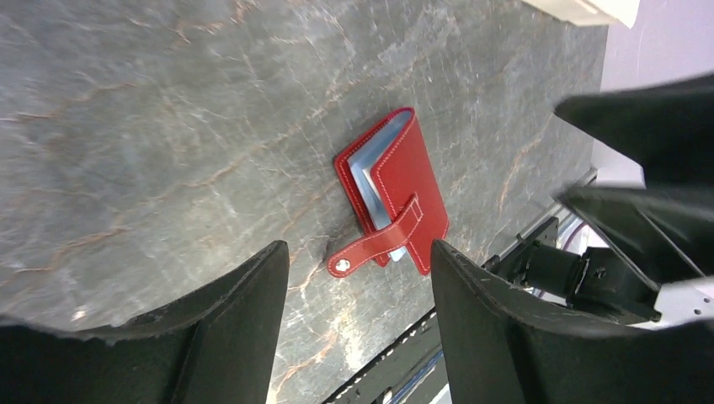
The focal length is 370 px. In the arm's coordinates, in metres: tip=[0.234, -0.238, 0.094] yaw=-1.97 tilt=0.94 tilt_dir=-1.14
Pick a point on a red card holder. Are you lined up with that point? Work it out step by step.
Red card holder: at (402, 172)
Going straight down, the gripper lands at: (256, 208)
Gap right in the picture ≈ 0.095 m
Gap up in the picture ≈ 0.014 m
Picture right, in the arm's axes = (cos(yaw), sin(yaw)) = (cos(-1.97), sin(-1.97)) = (-0.389, -0.921)
Picture up, in the arm's axes = (-sin(yaw), cos(yaw)) = (0.921, -0.389)
Move = gap right * picture right + gap up * picture up = 0.095 * (-0.389, -0.921) + 0.014 * (0.921, -0.389) = (-0.024, -0.093) m
New position = tip + move = (0.234, -0.238) + (-0.024, -0.093) = (0.210, -0.331) m
Length of the move = sqrt((-0.024)^2 + (-0.093)^2) = 0.096 m
Lined up (within 0.02 m)? 0.096 >= 0.02, so no
